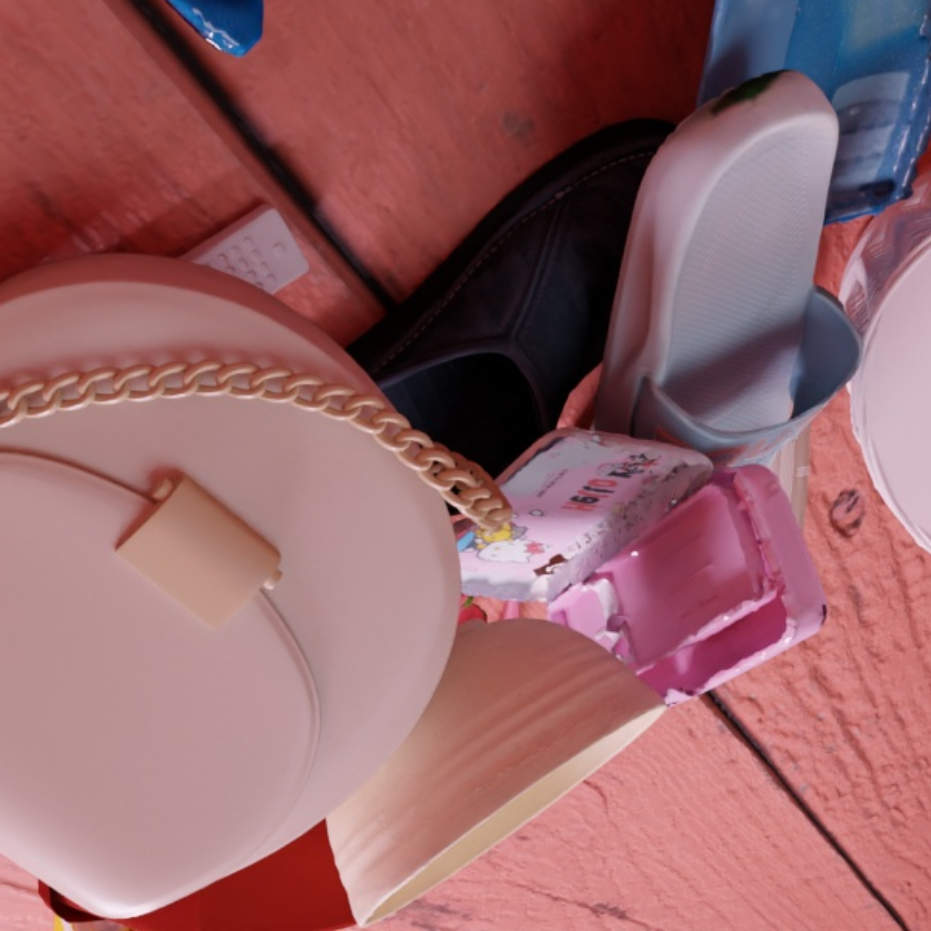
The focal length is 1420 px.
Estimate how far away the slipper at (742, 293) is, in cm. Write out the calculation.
Edge pixels: (789, 70), (714, 463)
Real size across the line of sight ≈ 16.2 cm
Apparent size = √((789 - 714)² + (463 - 70)²) = 400 px
Distance = focal length · real size / apparent size = 1420 · 16.2 / 400 = 57.5 cm
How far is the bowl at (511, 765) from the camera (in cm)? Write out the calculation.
Edge pixels: (342, 887), (632, 670)
Real size across the line of sight ≈ 14.8 cm
Apparent size = √((632 - 342)² + (887 - 670)²) = 362 px
Distance = focal length · real size / apparent size = 1420 · 14.8 / 362 = 58.1 cm
